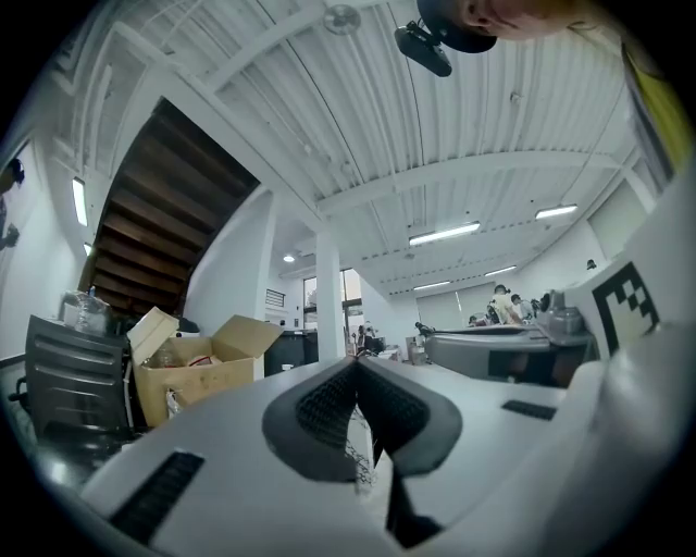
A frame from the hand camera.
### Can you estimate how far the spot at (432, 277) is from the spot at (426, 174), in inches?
~152.0in

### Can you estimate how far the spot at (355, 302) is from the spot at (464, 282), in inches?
~168.3in

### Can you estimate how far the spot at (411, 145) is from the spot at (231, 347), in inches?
~90.4in

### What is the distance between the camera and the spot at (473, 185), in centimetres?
~177.9cm

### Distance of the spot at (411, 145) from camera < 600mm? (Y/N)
N

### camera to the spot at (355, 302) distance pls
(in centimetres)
~673.8cm

